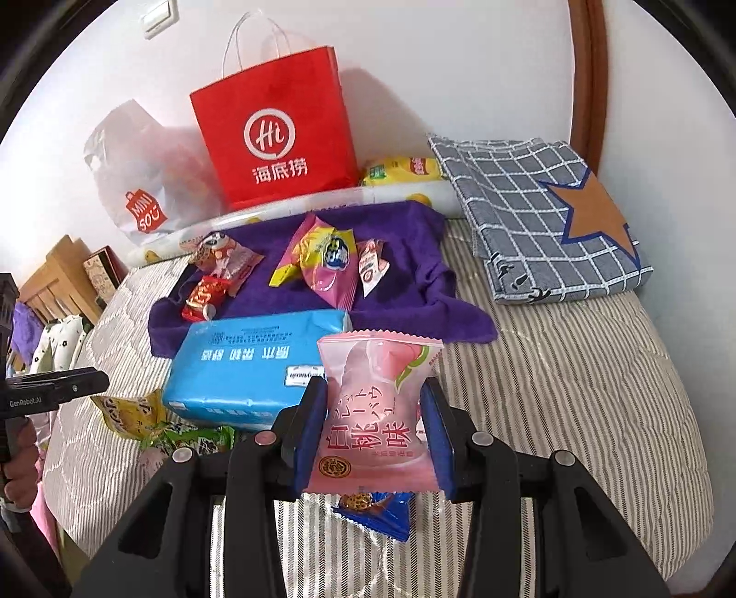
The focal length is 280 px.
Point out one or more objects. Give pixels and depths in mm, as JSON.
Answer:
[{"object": "pink peach snack", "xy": [375, 405], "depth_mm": 102}, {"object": "folded checked cloth", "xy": [543, 207], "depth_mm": 319}]

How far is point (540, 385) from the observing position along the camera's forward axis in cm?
20.8

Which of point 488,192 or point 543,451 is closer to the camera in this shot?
point 543,451

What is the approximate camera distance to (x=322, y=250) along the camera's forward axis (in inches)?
10.75

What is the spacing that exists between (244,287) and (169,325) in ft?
0.369

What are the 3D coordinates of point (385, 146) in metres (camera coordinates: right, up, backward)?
(0.022, 0.307, -0.461)

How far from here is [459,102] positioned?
15.38 inches

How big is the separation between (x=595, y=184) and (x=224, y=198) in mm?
646

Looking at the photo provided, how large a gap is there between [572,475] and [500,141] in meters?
0.523

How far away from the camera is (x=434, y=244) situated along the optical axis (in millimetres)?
291

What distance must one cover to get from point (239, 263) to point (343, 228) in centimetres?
15.2

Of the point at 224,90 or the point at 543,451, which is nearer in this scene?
the point at 543,451

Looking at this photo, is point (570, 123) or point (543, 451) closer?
point (543, 451)

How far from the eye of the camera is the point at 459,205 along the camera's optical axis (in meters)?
0.367

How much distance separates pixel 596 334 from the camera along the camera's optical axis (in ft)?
0.754

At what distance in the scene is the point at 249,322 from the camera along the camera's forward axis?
0.214m

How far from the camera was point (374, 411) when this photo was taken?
101mm

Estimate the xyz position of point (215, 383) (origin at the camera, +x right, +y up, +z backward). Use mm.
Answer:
(-114, -52, -178)
